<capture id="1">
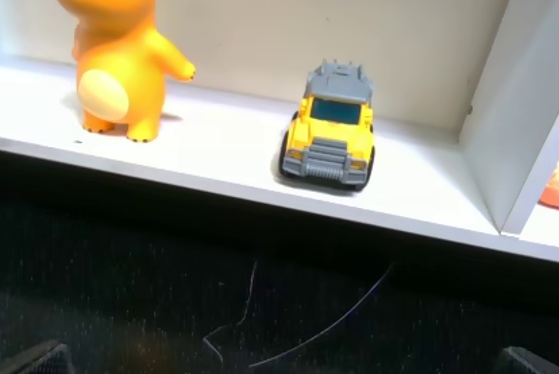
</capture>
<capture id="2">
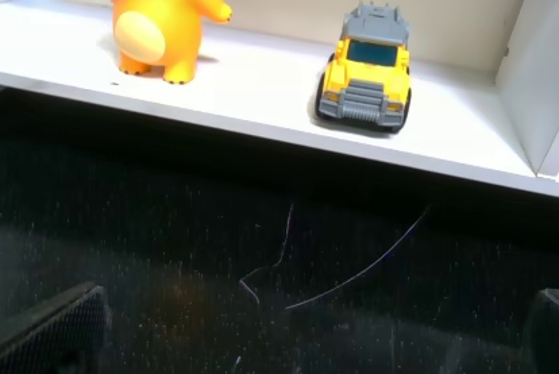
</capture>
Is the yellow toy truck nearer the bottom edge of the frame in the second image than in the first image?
no
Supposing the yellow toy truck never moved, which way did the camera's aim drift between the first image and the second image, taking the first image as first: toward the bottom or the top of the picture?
the bottom
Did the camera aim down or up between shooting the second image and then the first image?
up
